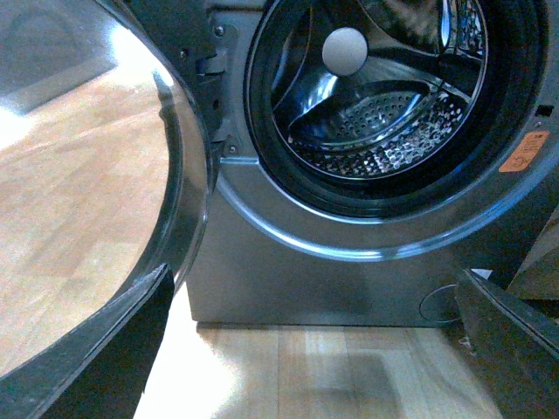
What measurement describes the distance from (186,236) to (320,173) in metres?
0.286

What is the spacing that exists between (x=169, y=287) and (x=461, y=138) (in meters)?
0.550

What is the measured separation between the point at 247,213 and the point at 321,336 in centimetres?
32.5

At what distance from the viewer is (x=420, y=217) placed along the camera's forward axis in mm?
547

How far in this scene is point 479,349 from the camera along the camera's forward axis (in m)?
0.089

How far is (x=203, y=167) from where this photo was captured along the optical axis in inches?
12.87

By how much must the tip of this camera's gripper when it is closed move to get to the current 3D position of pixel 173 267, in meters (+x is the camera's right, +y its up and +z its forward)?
(-0.117, -0.035, 0.251)

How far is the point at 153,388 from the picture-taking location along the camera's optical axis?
595mm

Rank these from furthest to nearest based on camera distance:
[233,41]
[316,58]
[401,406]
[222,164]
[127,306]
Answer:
[316,58], [401,406], [222,164], [233,41], [127,306]

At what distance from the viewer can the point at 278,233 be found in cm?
56.3

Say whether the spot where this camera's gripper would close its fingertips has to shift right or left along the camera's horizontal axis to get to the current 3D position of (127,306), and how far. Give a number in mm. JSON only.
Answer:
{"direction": "left", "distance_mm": 44}

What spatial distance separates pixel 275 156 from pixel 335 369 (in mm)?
410

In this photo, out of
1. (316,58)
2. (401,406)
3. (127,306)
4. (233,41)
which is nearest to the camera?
(127,306)

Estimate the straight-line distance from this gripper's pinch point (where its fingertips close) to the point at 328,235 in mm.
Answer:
474

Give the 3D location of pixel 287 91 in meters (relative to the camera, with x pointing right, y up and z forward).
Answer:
(0.020, 0.289, 0.815)

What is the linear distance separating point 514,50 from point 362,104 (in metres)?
0.454

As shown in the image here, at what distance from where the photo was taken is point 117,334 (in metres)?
0.072

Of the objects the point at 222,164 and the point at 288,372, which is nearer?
the point at 222,164

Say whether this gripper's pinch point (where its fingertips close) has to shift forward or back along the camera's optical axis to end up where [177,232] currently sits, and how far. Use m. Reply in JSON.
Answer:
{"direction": "forward", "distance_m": 0.267}

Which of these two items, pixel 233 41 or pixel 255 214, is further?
pixel 255 214

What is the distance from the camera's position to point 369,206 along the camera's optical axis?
1.834ft

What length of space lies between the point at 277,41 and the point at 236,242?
0.306 meters

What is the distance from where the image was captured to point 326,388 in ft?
2.008

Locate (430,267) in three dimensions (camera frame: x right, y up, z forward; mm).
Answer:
(262, -92, 602)

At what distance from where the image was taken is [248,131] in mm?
471

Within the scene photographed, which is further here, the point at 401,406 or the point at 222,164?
the point at 401,406

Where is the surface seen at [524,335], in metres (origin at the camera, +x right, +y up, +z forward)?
(0.053, -0.026, 0.074)
